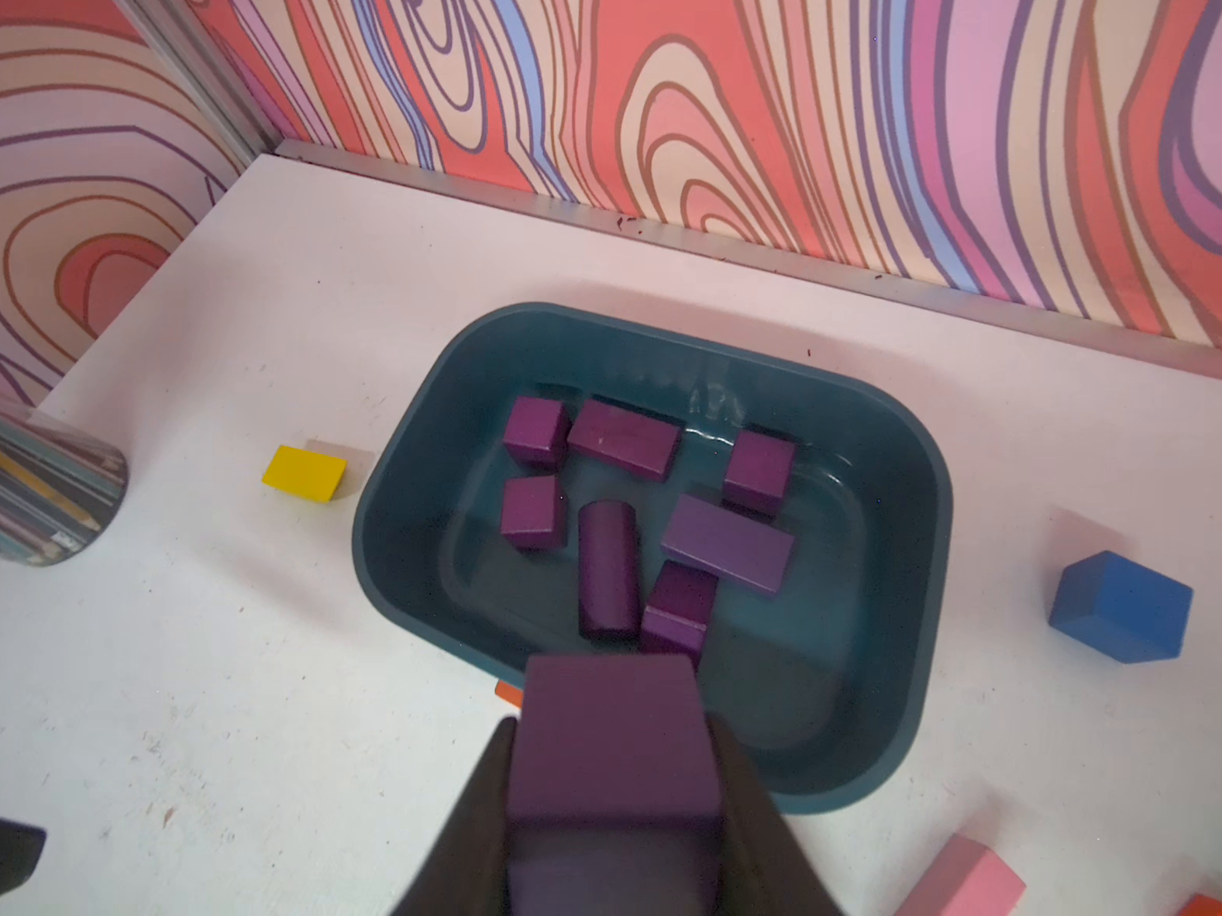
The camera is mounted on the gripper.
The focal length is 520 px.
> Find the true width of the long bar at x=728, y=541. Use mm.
About 31 mm
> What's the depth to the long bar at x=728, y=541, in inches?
About 10.3 in
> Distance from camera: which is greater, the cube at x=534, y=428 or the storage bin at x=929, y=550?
The cube
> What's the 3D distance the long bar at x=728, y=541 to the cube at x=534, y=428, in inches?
About 4.7 in
